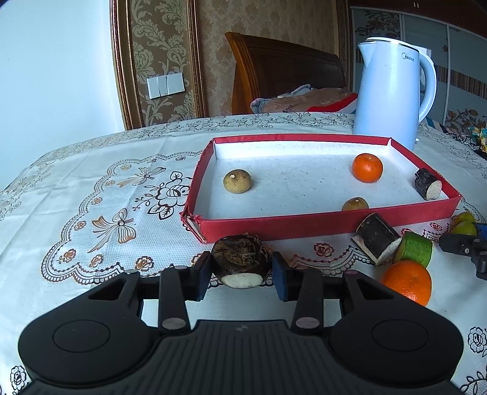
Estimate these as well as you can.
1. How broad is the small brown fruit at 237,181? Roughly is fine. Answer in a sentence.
In reality, the small brown fruit at 237,181 is 3 cm wide.
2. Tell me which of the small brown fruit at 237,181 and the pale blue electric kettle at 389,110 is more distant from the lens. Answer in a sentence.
Of the small brown fruit at 237,181 and the pale blue electric kettle at 389,110, the one with the larger depth is the pale blue electric kettle.
